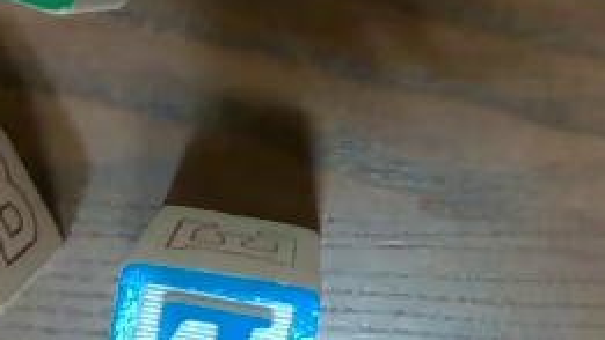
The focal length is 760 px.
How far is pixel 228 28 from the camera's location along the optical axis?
0.14 metres

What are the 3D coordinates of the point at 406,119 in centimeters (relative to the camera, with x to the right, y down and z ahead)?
(2.0, -1.0, 14.1)

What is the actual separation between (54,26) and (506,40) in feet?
0.26

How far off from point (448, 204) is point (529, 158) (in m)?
0.02

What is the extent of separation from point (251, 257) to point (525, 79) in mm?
61

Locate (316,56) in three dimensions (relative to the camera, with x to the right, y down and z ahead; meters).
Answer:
(0.003, -0.021, 0.139)

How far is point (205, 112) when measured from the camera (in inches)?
5.60

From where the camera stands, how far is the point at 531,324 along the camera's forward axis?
15.1 centimetres

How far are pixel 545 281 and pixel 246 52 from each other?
7.4cm

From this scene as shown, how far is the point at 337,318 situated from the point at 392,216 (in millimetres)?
23

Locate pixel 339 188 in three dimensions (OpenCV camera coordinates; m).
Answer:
(0.008, 0.003, 0.145)

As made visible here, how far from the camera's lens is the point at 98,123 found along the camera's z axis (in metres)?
0.14

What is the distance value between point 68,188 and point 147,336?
3.9cm

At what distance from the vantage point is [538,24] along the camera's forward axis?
137mm

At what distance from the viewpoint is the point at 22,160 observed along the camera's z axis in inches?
5.71

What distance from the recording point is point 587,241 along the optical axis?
0.479ft

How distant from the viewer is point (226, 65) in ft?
0.46

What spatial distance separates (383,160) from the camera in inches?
5.65
